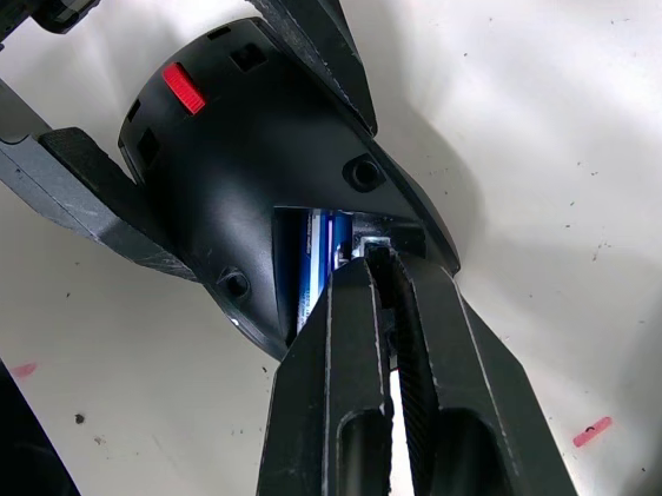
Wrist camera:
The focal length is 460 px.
Please compare the surface at (492, 440) and the surface at (581, 215) and say which is nearer to the camera. Format: JSON

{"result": "surface at (492, 440)"}

how far away is the surface at (325, 163) from the camera in this shot
(in meters) Format: JSON

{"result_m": 0.109}

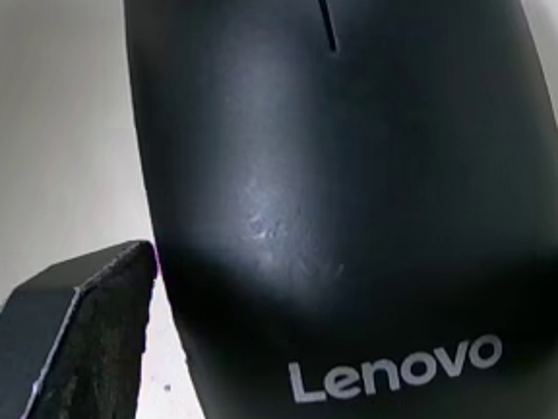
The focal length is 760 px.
how far away is the surface at (299, 218) from the camera in this shot
(in meters) Format: JSON

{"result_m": 0.098}

